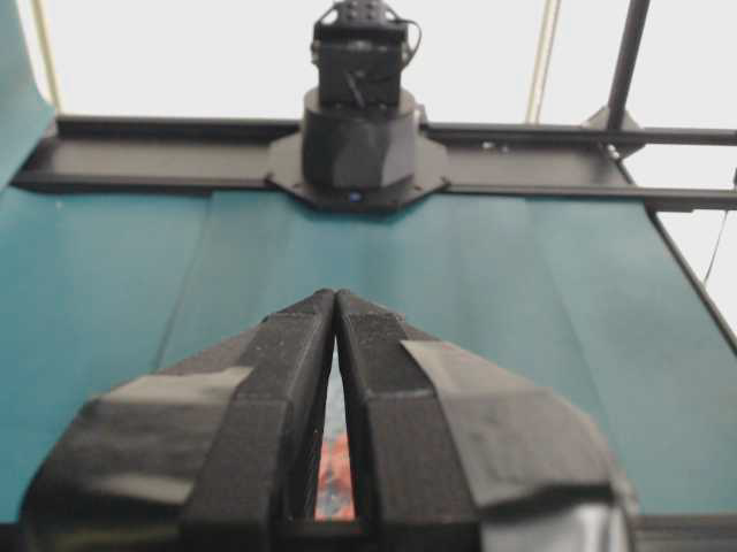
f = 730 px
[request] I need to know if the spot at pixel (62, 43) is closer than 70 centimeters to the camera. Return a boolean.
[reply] false
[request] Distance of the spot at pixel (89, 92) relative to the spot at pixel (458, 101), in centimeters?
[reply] 65.0 centimeters
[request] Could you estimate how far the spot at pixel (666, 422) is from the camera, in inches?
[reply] 19.2 inches
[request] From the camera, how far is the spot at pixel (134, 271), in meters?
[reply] 0.628 meters
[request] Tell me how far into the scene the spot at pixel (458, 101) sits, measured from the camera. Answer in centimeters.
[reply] 128.0 centimeters
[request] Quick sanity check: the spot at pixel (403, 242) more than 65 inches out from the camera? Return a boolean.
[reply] false
